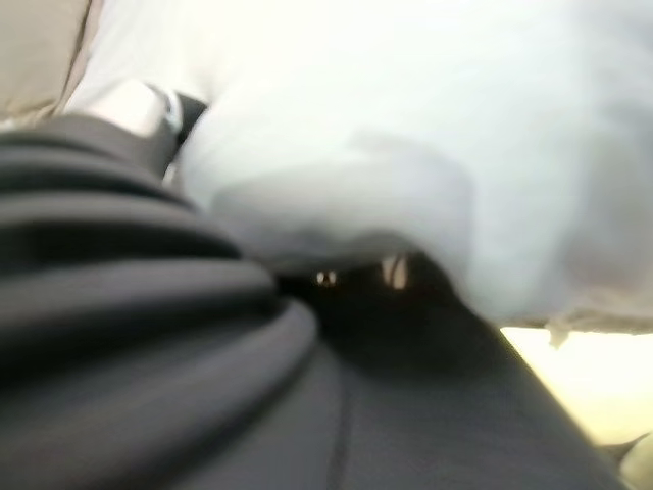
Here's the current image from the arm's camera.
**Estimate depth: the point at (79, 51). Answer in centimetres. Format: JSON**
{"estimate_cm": 37.9}

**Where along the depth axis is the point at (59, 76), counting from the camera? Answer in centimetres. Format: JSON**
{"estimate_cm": 37.7}

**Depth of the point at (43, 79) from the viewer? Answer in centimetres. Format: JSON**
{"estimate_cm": 37.3}

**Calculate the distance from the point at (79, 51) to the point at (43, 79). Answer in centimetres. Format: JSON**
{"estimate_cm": 5.0}

